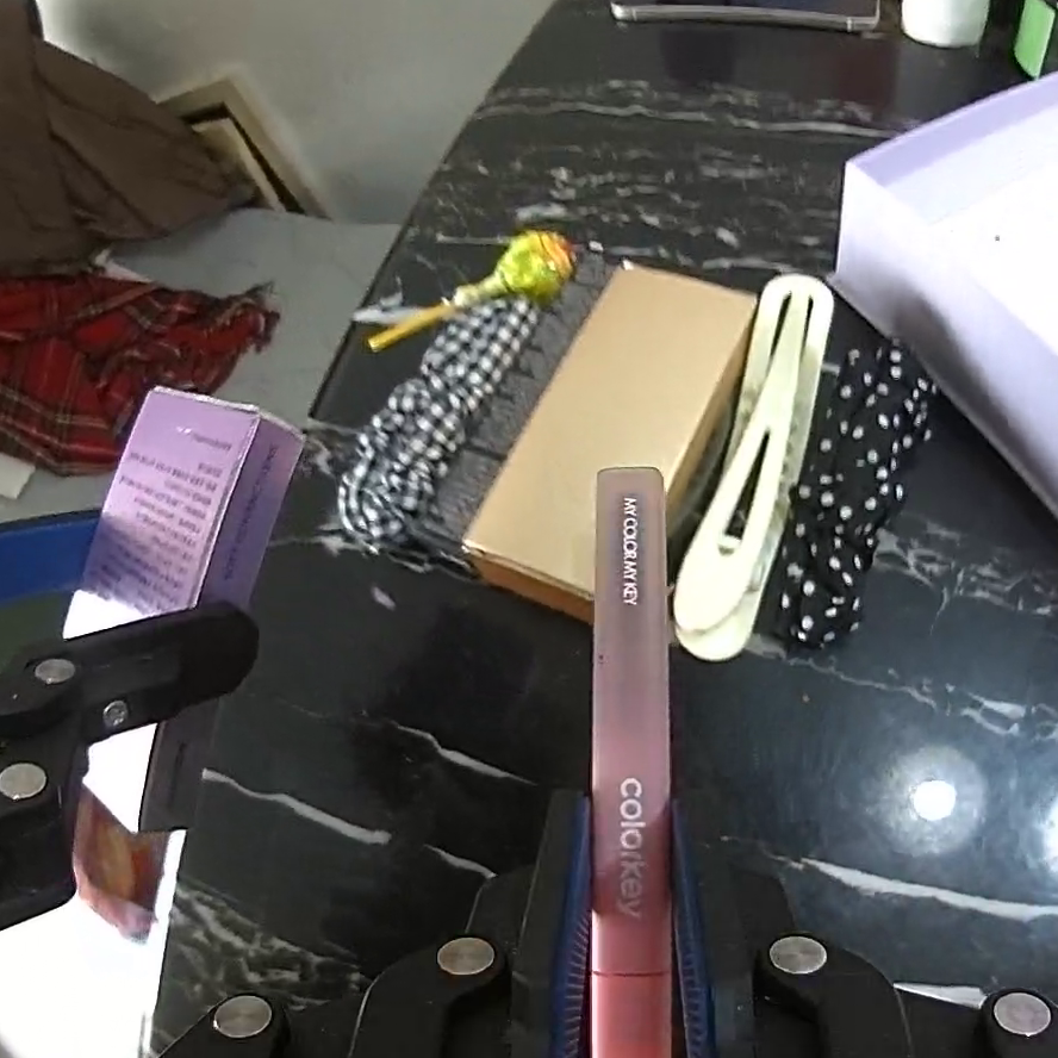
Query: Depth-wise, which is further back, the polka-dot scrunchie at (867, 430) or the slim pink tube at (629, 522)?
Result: The polka-dot scrunchie
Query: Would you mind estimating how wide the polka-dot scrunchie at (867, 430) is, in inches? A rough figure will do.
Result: 1 inch
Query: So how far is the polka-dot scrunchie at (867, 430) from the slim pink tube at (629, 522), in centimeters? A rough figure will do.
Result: 10 centimeters
